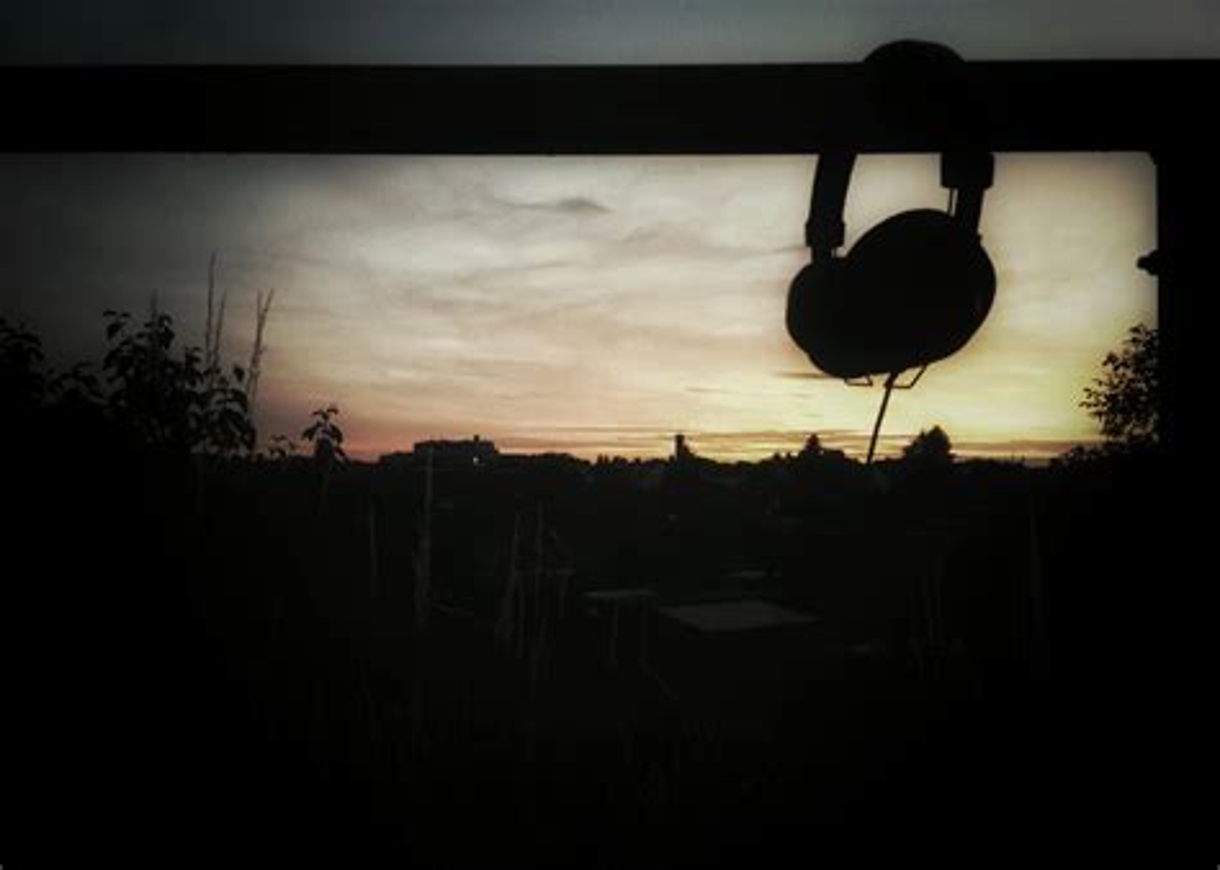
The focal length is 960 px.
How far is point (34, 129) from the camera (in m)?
0.555
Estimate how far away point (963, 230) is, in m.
0.551
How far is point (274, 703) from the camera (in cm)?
61.3
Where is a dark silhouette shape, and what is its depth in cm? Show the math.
Pixel: (904, 250)
Endpoints: (866, 374), (945, 50)
Apparent span = √((945 − 866)² + (374 − 50)²) = 333 px
True span ≈ 19.5 cm
Depth = focal length × true span / apparent span = 960 × 19.5 / 333 = 56.2 cm
